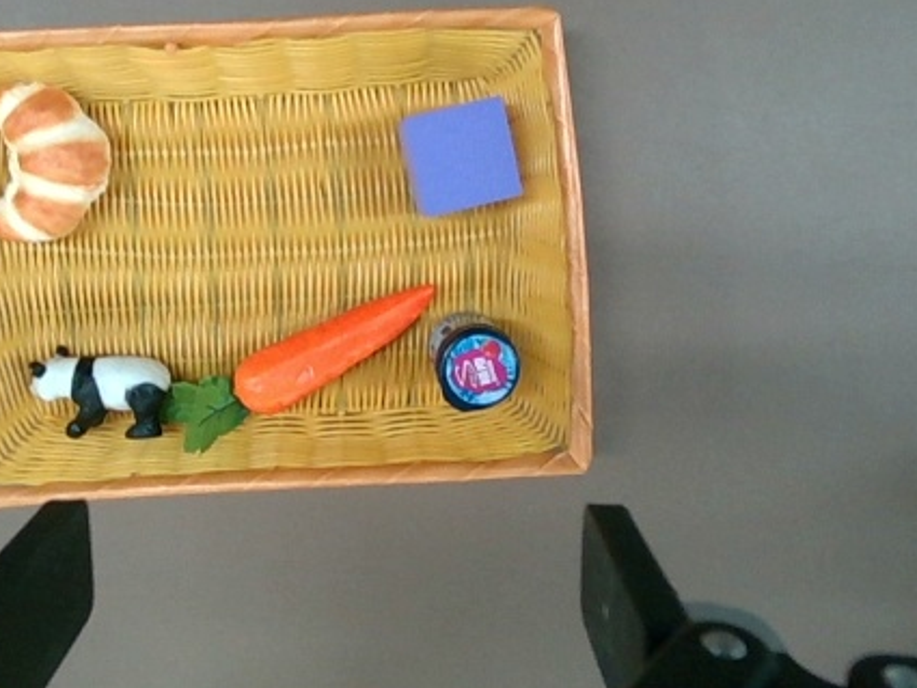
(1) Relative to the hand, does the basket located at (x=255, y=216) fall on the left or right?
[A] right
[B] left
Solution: [B]
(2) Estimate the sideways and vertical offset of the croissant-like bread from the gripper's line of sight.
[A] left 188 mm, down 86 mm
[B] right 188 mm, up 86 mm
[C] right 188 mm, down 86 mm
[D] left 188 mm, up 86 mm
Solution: [D]
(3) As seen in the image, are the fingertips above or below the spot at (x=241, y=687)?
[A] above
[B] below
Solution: [A]
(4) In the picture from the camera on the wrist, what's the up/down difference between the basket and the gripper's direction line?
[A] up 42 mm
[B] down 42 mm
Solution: [A]
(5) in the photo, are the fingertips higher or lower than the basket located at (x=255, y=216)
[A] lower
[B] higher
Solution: [A]
